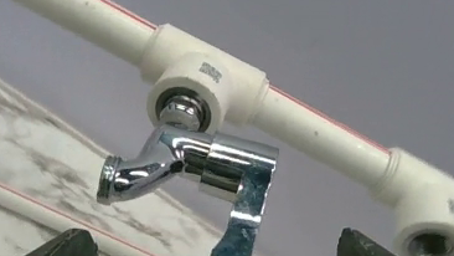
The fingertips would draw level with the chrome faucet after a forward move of 50 millimeters.
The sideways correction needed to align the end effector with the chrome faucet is 6 millimeters to the right.
